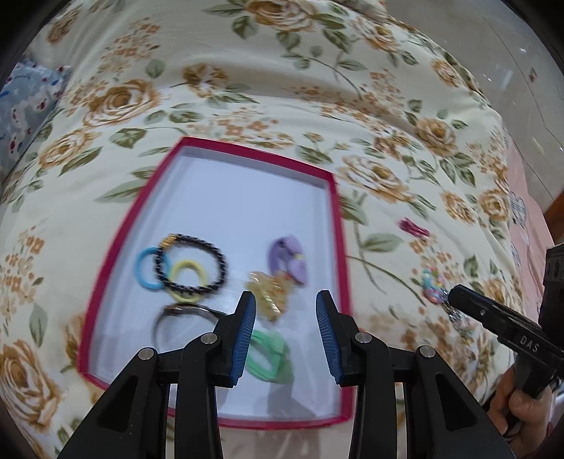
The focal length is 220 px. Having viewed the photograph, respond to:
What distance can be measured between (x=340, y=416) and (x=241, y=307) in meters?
0.128

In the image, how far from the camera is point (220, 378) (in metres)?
0.064

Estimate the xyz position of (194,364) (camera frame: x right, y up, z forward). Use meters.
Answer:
(-0.032, -0.042, 0.062)

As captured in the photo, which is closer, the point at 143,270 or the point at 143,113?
the point at 143,270

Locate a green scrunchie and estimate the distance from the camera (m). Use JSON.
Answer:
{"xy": [270, 357], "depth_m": 0.153}

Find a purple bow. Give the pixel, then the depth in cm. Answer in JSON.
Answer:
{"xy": [289, 260], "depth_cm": 20.4}

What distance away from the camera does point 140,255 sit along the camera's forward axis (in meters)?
0.167

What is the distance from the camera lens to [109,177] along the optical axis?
0.218 meters

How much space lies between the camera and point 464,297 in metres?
0.136

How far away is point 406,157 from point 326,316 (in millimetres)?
519

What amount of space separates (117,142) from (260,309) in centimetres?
35.9

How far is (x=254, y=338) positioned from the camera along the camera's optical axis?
16.0cm

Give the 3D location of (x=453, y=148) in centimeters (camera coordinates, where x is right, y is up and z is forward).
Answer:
(55.5, 30.7, 50.9)

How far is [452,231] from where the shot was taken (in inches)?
13.17

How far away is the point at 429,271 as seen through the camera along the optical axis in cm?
26.6

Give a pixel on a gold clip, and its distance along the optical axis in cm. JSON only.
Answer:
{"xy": [270, 293], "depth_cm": 17.1}

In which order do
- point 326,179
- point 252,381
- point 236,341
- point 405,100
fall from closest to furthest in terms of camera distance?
point 236,341, point 252,381, point 326,179, point 405,100

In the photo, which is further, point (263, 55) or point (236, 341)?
point (263, 55)

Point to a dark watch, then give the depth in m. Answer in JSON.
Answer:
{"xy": [185, 308], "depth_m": 0.156}

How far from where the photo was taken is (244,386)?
0.141 meters

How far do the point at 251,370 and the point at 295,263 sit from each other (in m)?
0.103

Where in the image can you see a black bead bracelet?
(190,265)

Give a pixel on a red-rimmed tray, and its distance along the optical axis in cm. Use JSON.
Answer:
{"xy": [335, 219], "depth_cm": 24.3}
